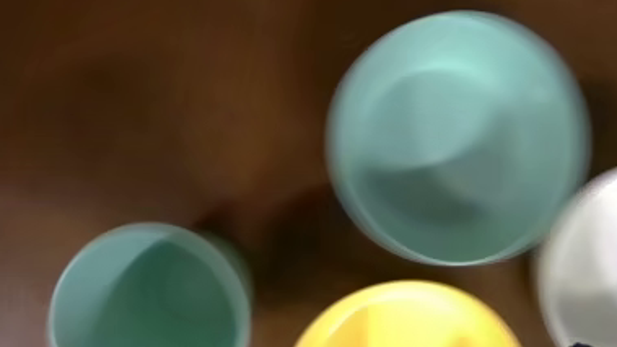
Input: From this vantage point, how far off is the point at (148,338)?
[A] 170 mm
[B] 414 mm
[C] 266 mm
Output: [C] 266 mm
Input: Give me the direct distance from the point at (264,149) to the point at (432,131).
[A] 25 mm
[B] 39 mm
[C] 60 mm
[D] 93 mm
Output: [D] 93 mm
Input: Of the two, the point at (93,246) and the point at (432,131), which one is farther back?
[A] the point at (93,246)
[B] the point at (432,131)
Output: [B] the point at (432,131)
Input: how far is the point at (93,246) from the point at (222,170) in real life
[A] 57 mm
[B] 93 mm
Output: [B] 93 mm
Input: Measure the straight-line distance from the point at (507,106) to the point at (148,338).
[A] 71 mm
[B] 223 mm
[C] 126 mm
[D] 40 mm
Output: [B] 223 mm
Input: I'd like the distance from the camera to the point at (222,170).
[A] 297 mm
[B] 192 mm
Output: [A] 297 mm
